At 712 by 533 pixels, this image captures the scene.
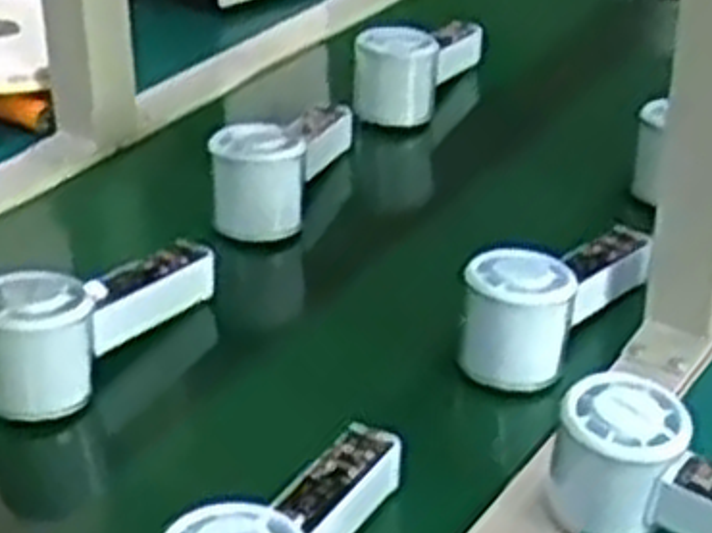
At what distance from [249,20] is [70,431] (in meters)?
0.568

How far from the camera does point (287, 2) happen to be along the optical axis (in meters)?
1.229

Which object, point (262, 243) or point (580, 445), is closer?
point (580, 445)

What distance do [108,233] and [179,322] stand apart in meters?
0.281

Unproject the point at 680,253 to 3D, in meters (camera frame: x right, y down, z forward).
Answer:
(0.179, -0.008, 0.776)

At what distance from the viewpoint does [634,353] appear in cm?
75.9

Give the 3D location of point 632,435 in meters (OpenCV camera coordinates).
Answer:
(0.119, 0.073, 0.608)

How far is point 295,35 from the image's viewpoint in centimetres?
128.4

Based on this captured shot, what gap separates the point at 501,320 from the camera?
71.9cm

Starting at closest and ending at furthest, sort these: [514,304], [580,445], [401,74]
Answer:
1. [580,445]
2. [514,304]
3. [401,74]

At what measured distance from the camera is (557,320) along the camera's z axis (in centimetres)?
72.1

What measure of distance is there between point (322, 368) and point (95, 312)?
187 millimetres

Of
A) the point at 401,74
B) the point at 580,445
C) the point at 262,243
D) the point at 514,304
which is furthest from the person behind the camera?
the point at 401,74

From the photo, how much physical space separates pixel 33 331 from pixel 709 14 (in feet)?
1.196

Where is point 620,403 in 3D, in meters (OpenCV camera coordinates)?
(0.117, 0.060, 0.623)

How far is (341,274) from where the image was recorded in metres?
0.968

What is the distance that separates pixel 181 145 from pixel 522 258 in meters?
0.425

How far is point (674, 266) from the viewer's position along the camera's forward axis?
0.785 meters

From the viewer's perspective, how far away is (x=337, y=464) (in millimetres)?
642

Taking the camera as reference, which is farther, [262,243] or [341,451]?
[262,243]

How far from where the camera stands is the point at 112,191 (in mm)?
1066

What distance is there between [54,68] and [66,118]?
3.4 cm
